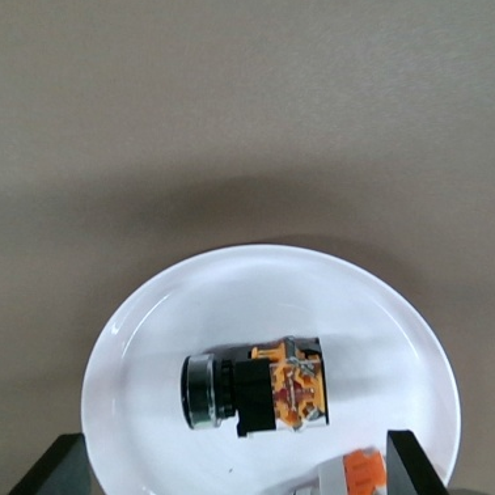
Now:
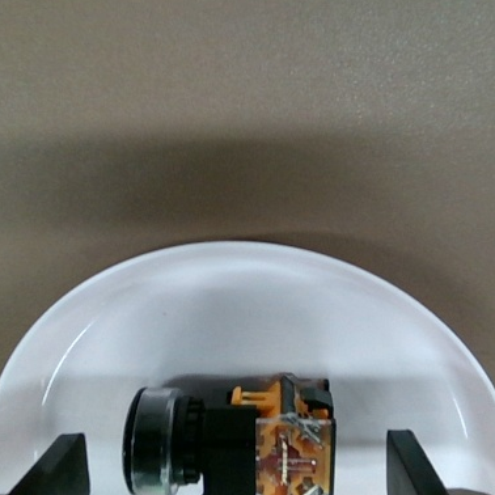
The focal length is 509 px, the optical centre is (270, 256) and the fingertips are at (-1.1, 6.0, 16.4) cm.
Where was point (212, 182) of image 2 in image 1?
[221, 207]
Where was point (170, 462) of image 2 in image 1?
[215, 403]
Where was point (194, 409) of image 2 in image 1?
[226, 365]
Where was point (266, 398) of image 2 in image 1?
[275, 352]
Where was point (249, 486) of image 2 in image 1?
[270, 413]
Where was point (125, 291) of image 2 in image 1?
[167, 290]
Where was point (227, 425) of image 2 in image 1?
[250, 371]
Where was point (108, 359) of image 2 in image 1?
[161, 339]
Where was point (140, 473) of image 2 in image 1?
[195, 412]
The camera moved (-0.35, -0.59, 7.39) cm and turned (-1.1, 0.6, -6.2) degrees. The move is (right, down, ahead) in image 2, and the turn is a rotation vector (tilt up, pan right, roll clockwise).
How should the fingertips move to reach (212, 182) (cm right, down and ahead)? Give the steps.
In image 1: (221, 207)
Lens distortion: small, but the parallax is too slight for a reliable depth
Depth ≈ 16.9 cm
Right of the camera = (x - centre x) × depth / focal length = (212 - 270) × 16.9 / 509 = -1.9 cm
Down from the camera = (y - centre y) × depth / focal length = (182 - 256) × 16.9 / 509 = -2.5 cm
From the fingertips = (right, down, depth) - fingertips = (-1.9, -2.5, 16.9) - (-1.1, 6.0, 16.4) = (-0.8, -8.5, 0.5) cm
Between the fingers? no
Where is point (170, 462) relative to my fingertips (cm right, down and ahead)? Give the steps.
In image 1: (215, 403)
Lens distortion: small
With the camera's turn undone = (215, 403) rotated by (1.1, -0.6, 6.2) degrees = (195, 386)
Shift in y = 386 - 462 = -76 px
Pixels from centre = 386 - 256 = 130 px
Depth = (focal length × move down - pixels from centre × move ahead) / shift = (509 × (-0.59) - 130 × 7.39) / (-76) = (-300.31 - 960.7) / (-76) = -1261.01 / (-76) = 16.6 cm
Right of the camera = (x - centre x) × depth / focal length = (170 - 270) × 16.6 / 509 = -3.3 cm
Down from the camera = (y - centre y) × depth / focal length = (462 - 256) × 16.6 / 509 = 6.7 cm
From the fingertips = (right, down, depth) - fingertips = (-3.3, 6.7, 16.6) - (-1.1, 6.0, 16.4) = (-2.2, 0.7, 0.2) cm
Between the fingers? maybe
